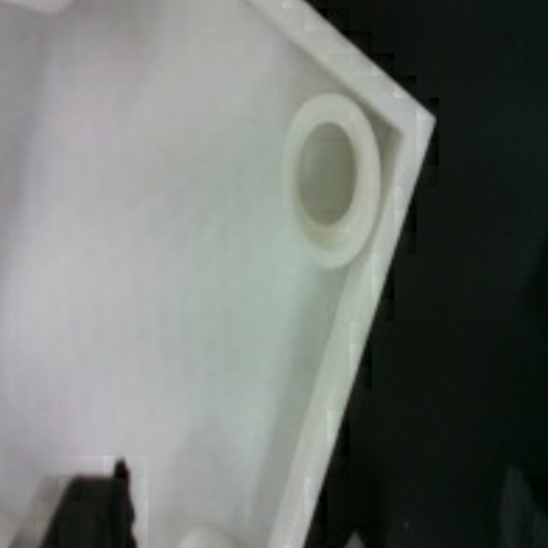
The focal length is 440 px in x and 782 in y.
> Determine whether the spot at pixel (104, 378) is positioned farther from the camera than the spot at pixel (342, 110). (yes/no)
Yes
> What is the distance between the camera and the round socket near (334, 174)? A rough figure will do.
18 centimeters
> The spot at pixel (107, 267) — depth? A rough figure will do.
18 centimeters
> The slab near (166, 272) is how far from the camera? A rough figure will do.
18 centimeters
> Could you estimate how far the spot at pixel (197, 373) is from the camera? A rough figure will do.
19 centimeters
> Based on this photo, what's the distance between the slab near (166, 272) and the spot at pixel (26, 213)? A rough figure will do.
6 centimeters
